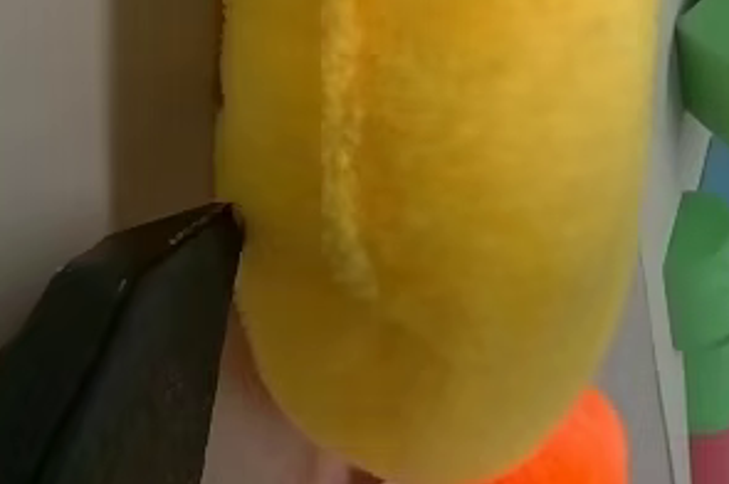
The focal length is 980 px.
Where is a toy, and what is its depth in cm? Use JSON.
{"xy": [438, 60], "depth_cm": 8.7}
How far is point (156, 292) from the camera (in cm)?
7.6
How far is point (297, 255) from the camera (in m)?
0.095
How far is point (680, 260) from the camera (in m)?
0.371
